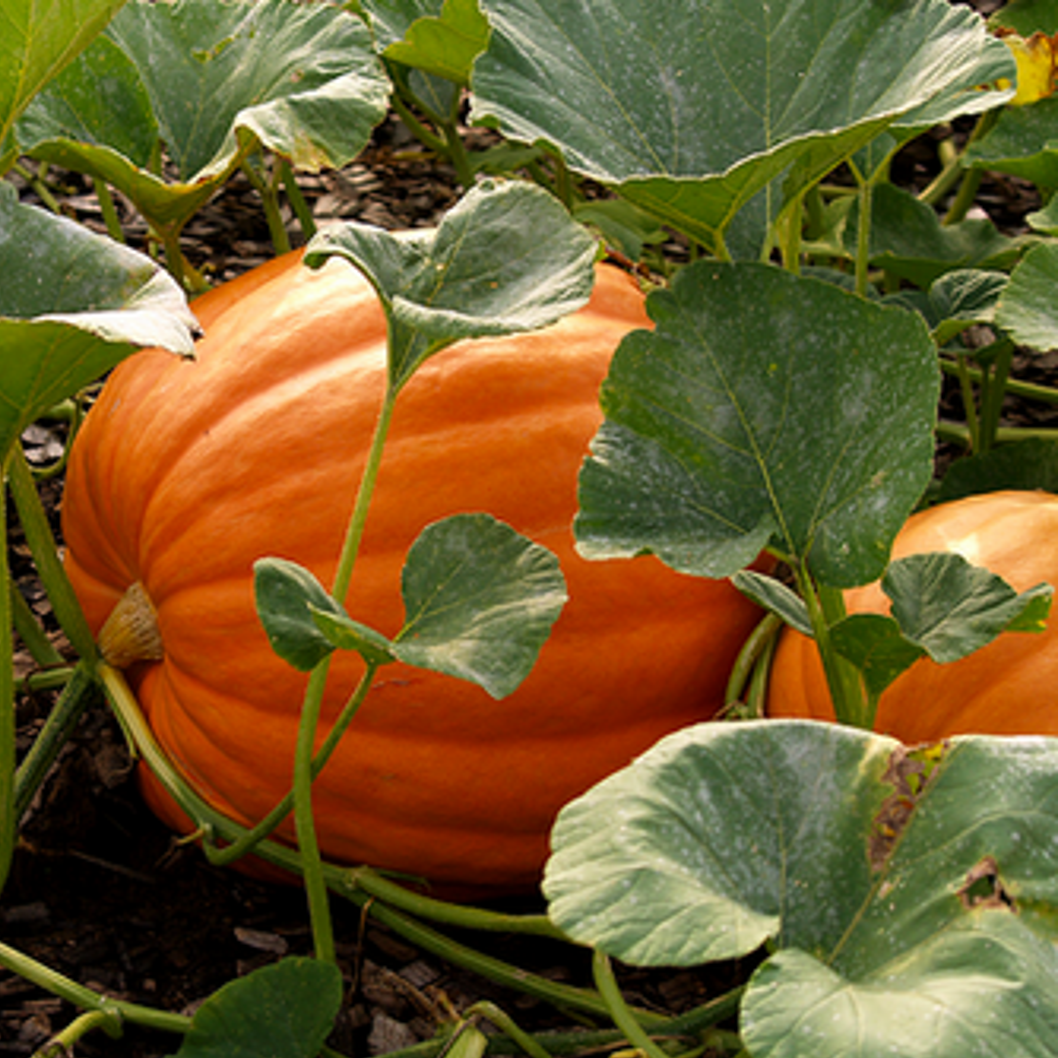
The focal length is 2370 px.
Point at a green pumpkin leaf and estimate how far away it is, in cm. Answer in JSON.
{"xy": [4, 353], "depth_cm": 140.3}
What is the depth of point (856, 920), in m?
1.201
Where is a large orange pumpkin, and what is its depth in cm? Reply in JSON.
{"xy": [293, 498], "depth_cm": 163.8}
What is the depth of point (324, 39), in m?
1.754
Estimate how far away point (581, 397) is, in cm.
164.4
